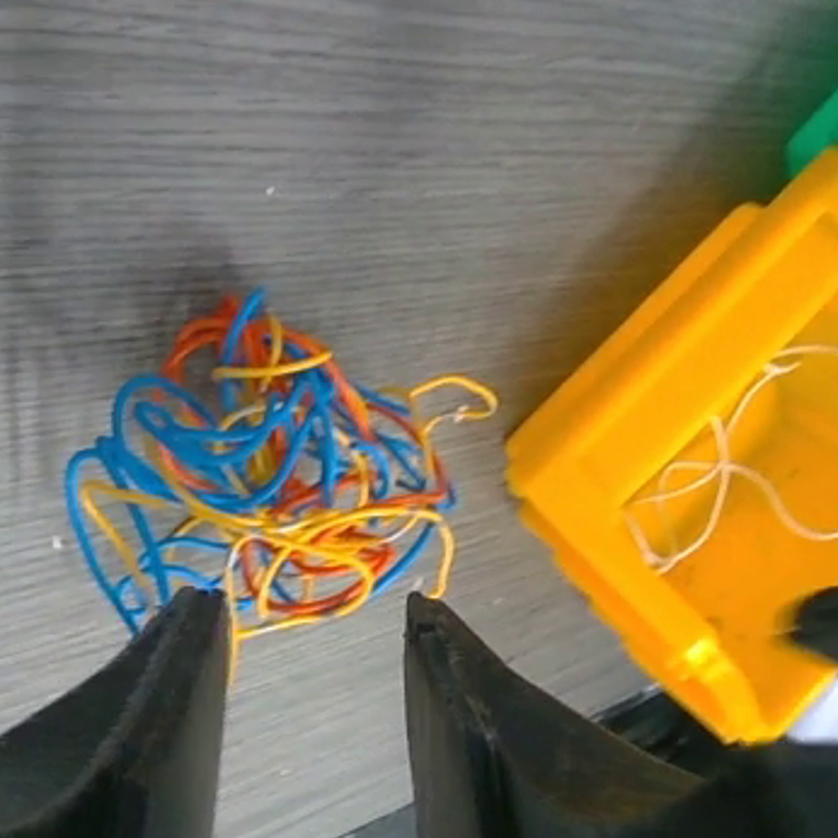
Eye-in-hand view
**Determine if the yellow bin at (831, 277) is positioned left of the end effector.**
no

**Suppose you drive the end effector forward by 5 centimetres. Would you still come up short of the yellow bin?**
yes

